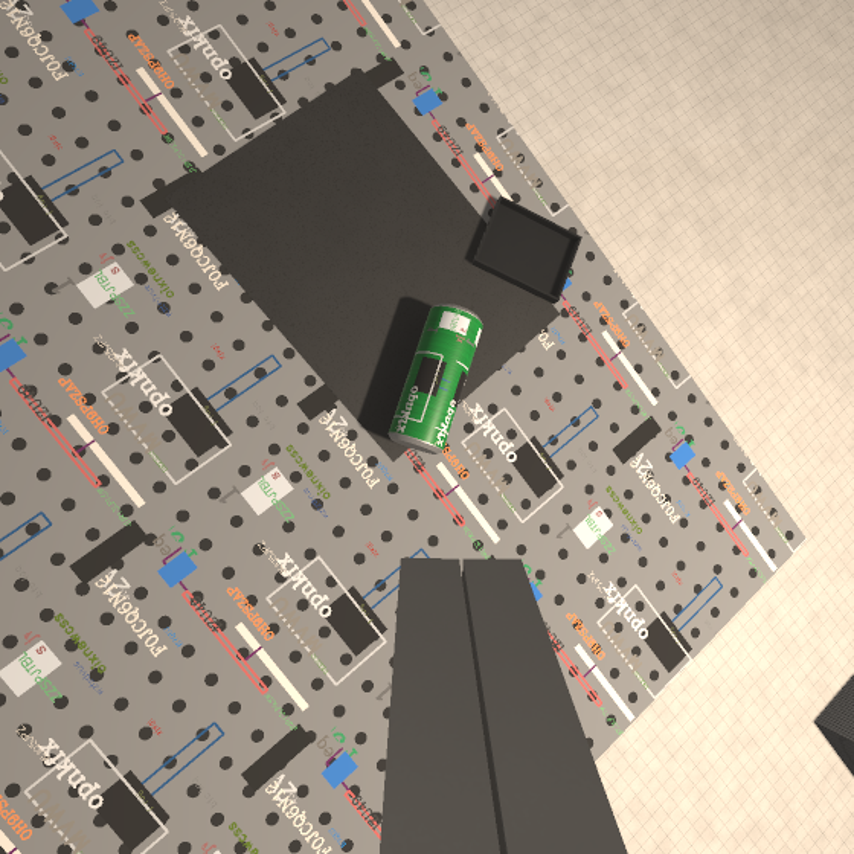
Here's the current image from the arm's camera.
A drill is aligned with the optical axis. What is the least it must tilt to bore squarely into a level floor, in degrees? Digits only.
13
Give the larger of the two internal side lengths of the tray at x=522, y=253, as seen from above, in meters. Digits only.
0.09
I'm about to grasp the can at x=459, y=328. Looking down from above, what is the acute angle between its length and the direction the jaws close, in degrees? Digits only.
72
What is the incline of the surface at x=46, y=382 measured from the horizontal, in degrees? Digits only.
0
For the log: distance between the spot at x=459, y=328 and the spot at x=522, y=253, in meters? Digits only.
0.14
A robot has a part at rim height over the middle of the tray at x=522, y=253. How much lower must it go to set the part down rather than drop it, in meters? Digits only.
0.01
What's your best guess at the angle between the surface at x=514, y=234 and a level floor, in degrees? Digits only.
0
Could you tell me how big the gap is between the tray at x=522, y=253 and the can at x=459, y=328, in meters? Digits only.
0.07
